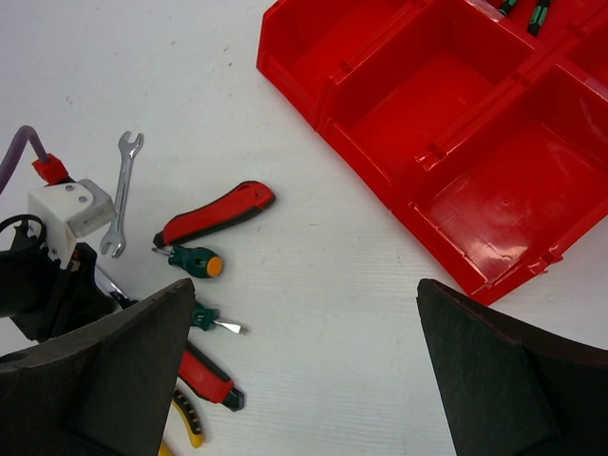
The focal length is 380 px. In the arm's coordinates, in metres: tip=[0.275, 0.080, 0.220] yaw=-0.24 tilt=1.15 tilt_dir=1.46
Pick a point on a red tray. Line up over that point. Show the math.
Red tray: at (432, 152)
Spot straight below the gripper: (371, 321)
Offset right in the picture ≈ 0.066 m
Offset up in the picture ≈ 0.128 m
Picture right, in the arm's axes = (cos(yaw), sin(yaw)) = (cos(-0.24), sin(-0.24)) = (0.971, -0.238)
Picture up, in the arm's axes = (-sin(yaw), cos(yaw)) = (0.238, 0.971)
Move = offset right × picture right + offset up × picture up = 0.066 × (0.971, -0.238) + 0.128 × (0.238, 0.971) = (0.095, 0.109) m
Goal = tip + move = (0.275, 0.080) + (0.095, 0.109) = (0.370, 0.189) m
Length of the move = √(0.095² + 0.109²) = 0.145 m
Lined up already (within 0.02 m)? 0.145 ≥ 0.02, so no
